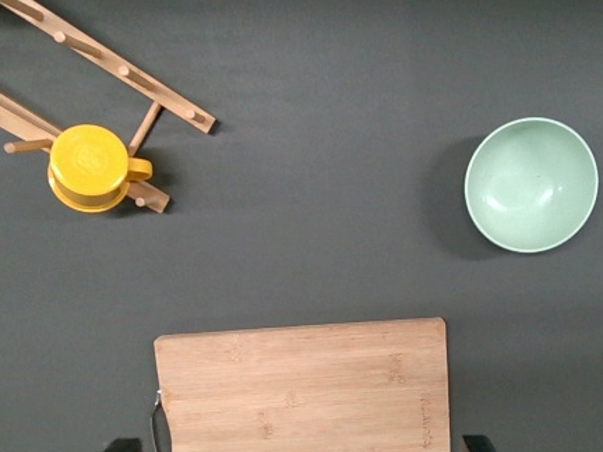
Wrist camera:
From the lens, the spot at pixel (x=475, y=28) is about 579 millimeters away.
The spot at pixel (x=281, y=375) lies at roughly 611 millimeters from the camera.
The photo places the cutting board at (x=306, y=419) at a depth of 613 millimeters.
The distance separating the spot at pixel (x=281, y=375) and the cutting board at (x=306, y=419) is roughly 60 millimeters.
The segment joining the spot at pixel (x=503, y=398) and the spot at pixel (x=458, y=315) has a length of 115 millimeters.
